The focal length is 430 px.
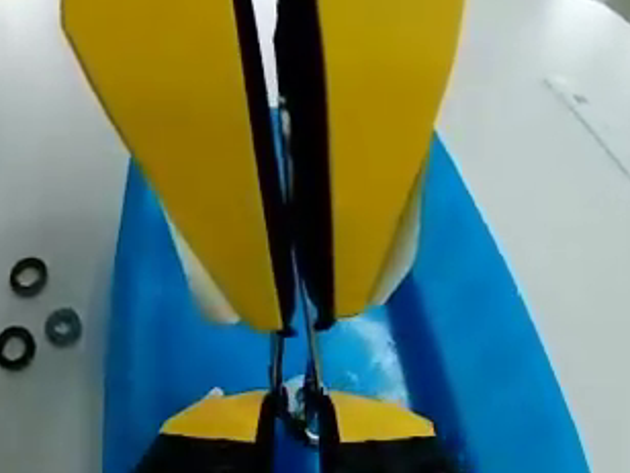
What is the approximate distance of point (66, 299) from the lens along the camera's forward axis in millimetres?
156

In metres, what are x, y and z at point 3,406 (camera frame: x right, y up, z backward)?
(-0.115, -0.067, -0.122)

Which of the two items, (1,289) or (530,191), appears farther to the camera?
(530,191)

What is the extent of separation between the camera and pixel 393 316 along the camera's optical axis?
0.565 ft

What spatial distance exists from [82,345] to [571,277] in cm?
23.5

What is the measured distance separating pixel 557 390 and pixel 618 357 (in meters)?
0.109

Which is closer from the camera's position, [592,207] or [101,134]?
[101,134]

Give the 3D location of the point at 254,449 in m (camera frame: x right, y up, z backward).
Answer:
(-0.012, -0.043, -0.079)

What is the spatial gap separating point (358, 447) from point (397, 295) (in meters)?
0.101

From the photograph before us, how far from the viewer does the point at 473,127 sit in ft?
0.917

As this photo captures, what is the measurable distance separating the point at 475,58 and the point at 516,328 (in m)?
0.318

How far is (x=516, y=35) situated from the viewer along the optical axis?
1.410 ft

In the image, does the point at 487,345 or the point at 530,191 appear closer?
the point at 487,345

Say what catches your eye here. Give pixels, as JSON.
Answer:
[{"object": "tweezers", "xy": [316, 365]}]

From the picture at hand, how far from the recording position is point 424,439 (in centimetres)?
8.3

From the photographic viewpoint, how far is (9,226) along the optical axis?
172 millimetres

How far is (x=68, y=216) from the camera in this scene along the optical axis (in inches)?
7.17

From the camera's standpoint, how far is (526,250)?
21.3 cm
